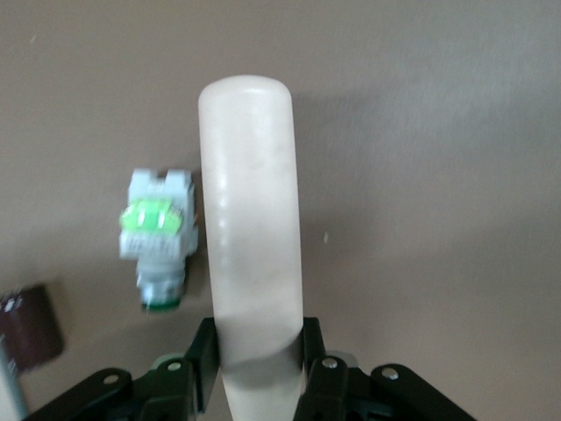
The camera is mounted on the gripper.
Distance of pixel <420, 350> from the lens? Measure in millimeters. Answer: 210
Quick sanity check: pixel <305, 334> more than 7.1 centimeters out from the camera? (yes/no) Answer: yes
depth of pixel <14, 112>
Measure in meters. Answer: 0.226
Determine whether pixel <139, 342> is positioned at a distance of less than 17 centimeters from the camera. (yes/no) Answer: no
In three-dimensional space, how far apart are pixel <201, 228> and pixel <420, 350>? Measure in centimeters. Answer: 15.9
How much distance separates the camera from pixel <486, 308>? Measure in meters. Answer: 0.203
